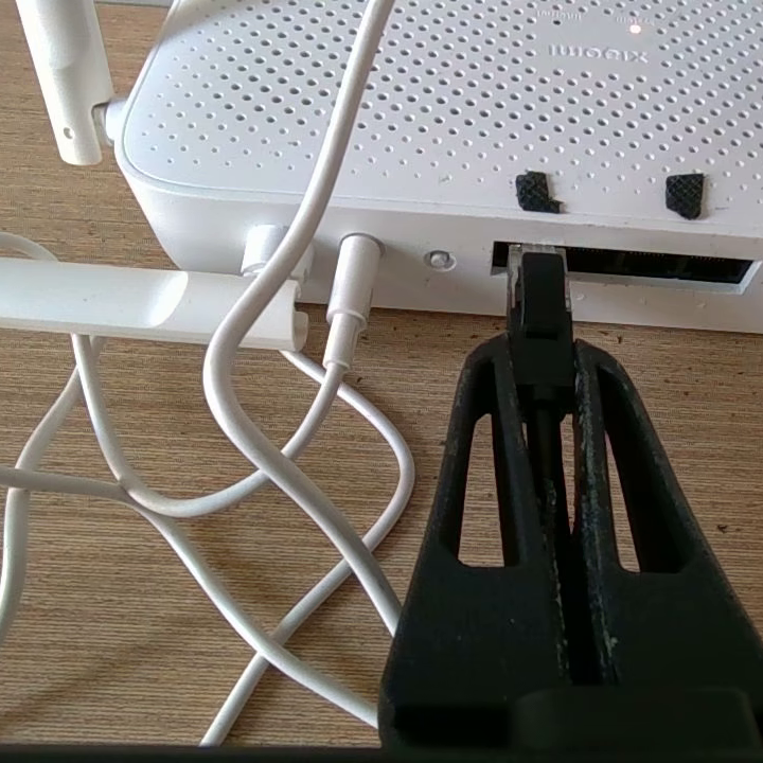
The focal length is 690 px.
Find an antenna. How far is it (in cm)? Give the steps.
Position in the image: (73, 91)
Opposite edges: (40, 86), (108, 69)
Apparent span = sqrt((108 - 40)**2 + (86 - 69)**2) = 70 px
Physical span ~ 1.4 cm
Distance from the camera = focal length * physical span / apparent span = 690 * 1.4 / 70 = 13.8 cm
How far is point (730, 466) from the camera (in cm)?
14.7
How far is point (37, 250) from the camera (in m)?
0.158
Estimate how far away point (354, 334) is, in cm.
13.6
